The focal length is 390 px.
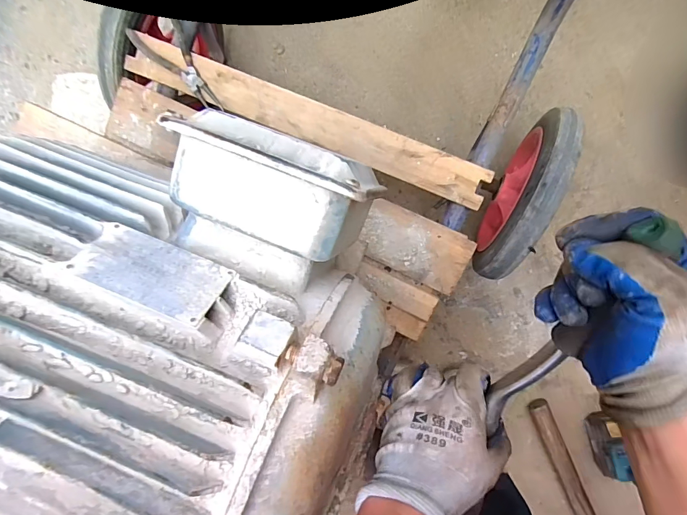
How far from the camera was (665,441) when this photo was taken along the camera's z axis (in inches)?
8.93

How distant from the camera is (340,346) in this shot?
285mm

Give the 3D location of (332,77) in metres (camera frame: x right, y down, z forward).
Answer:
(-0.020, -0.343, 0.749)

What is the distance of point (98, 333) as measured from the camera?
0.822ft

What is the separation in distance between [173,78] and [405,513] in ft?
1.853

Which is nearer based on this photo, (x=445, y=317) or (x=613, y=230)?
(x=613, y=230)

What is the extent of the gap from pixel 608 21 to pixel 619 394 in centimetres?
69.3

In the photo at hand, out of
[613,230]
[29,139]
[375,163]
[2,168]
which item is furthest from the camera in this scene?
[375,163]

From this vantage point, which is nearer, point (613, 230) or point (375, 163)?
point (613, 230)

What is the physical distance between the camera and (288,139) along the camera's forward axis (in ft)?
0.887

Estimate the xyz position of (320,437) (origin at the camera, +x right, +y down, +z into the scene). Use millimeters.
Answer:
(-14, 115, 251)

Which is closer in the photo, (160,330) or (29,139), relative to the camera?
(160,330)

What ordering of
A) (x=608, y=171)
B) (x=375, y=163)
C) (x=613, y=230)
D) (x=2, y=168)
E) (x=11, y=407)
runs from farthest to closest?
(x=608, y=171) > (x=375, y=163) > (x=2, y=168) > (x=613, y=230) > (x=11, y=407)

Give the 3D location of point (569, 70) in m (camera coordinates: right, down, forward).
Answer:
(0.403, -0.333, 0.678)

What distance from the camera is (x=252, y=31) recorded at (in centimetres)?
72.6

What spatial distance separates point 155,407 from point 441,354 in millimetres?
685

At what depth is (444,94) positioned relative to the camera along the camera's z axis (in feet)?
2.372

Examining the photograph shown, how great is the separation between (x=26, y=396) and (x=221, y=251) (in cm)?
13.9

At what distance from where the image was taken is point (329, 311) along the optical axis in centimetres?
29.5

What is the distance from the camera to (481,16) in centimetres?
68.4

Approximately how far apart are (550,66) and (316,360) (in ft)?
2.337

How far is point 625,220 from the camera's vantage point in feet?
0.812

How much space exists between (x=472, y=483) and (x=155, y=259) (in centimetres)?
28.7
